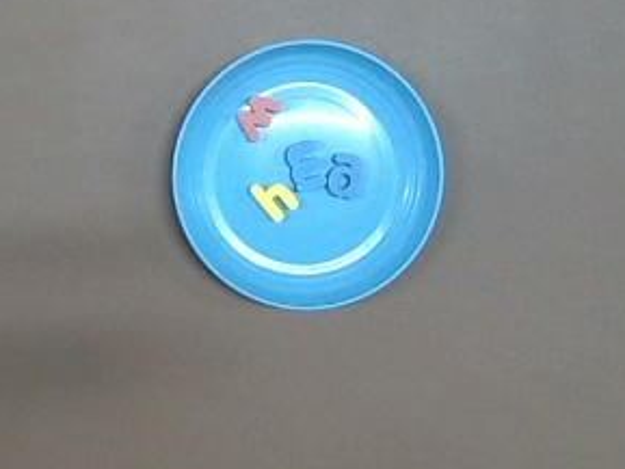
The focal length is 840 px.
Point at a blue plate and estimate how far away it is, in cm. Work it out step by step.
Location: (306, 150)
Opposite edges: (174, 175), (442, 175)
Apparent span = 442 − 174 = 268 px
True span ≈ 19.6 cm
Depth = focal length × true span ÷ apparent span = 840 × 19.6 ÷ 268 = 61.4 cm
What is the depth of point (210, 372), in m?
0.645
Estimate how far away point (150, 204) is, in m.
0.634
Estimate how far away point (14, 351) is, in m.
0.642
